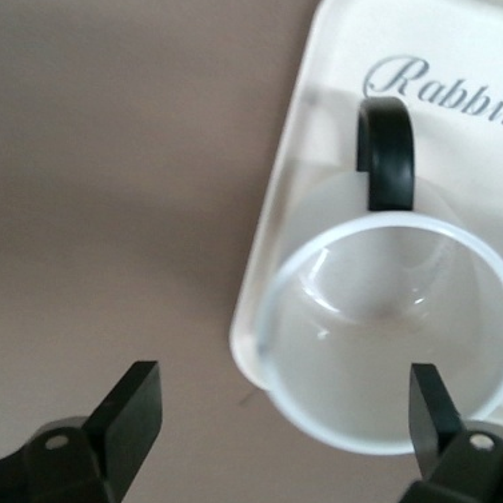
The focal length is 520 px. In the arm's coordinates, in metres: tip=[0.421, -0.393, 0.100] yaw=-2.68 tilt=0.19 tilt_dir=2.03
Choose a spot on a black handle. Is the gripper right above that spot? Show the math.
Black handle: at (388, 151)
Going straight down, the gripper lands at: (289, 335)
Gap right in the image ~ 0.037 m
Gap up in the image ~ 0.073 m
Image right, in the arm's axes = (cos(yaw), sin(yaw)) = (cos(-2.68), sin(-2.68)) = (-0.895, -0.445)
Image up, in the arm's axes = (-sin(yaw), cos(yaw)) = (0.445, -0.895)
Move = gap right * image right + gap up * image up = 0.037 * (-0.895, -0.445) + 0.073 * (0.445, -0.895) = (-0.001, -0.082) m
New position = tip + move = (0.421, -0.393) + (-0.001, -0.082) = (0.420, -0.475) m
Length of the move = sqrt((-0.001)**2 + (-0.082)**2) = 0.082 m
Lined up (within 0.02 m)? 0.082 >= 0.02, so no
